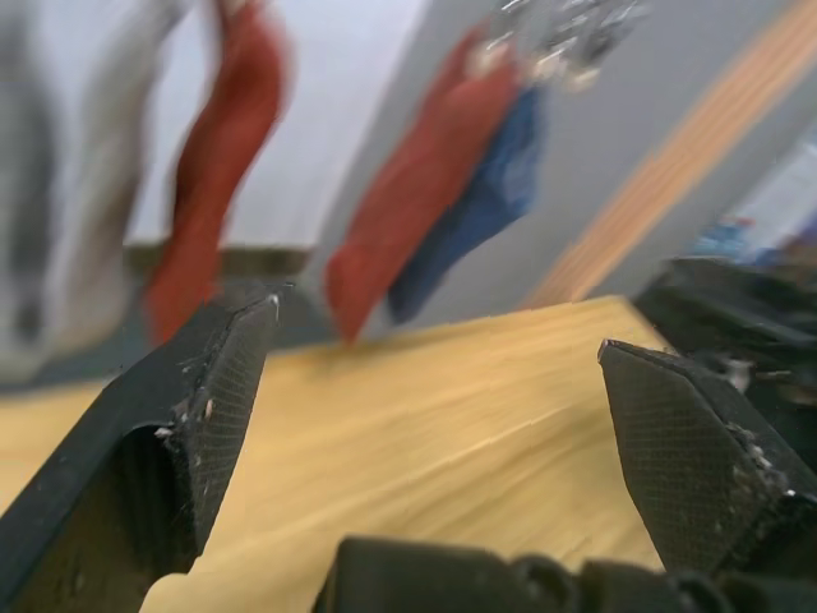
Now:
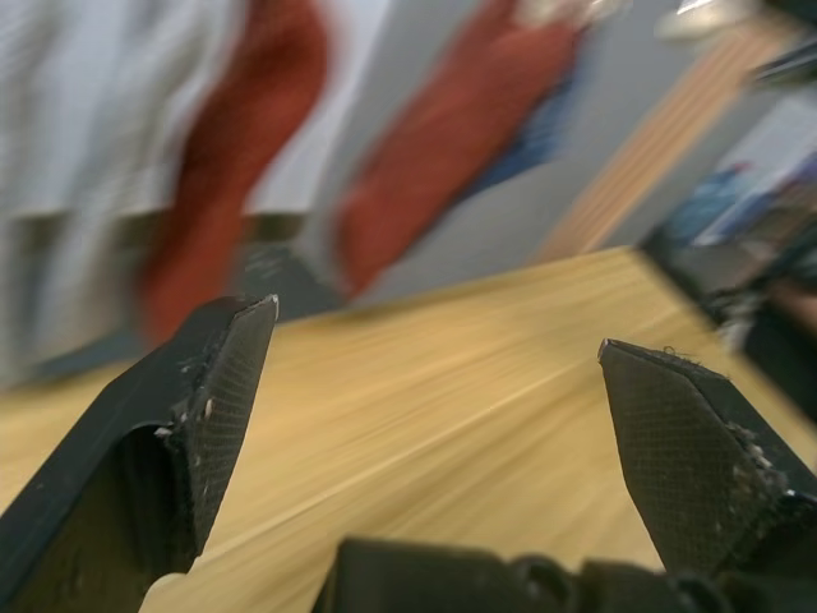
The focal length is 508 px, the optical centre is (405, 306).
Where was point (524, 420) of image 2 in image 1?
[508, 462]
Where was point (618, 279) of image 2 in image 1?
[611, 324]
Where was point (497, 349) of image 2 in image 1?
[485, 389]
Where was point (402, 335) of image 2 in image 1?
[392, 371]
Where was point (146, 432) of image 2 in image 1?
on the gripper
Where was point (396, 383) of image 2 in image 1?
[382, 419]
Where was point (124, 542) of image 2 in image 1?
on the gripper
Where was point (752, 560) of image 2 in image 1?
on the gripper
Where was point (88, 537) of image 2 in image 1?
on the gripper
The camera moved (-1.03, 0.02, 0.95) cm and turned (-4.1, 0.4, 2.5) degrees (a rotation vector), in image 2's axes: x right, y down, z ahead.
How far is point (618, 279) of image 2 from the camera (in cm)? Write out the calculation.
Match in image 1: (611, 324)
Lens distortion: small
Corrected for the turn = (611, 324) rotated by (4.1, -0.4, -2.5) degrees = (607, 279)
Disparity in x = 607 - 618 = -11 px
Pixels from centre = 607 - 405 = 202 px
Depth = (focal length * move right - pixels from centre * move ahead) / disparity = (508 * (-1.03) - 202 * 0.95) / (-11) = (-523.24 - 191.9) / (-11) = -715.14 / (-11) = 65.0 cm
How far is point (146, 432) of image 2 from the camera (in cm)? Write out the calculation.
Match in image 1: it moves with the camera, so can't triangulate
Estimated depth ~ 5.8 cm
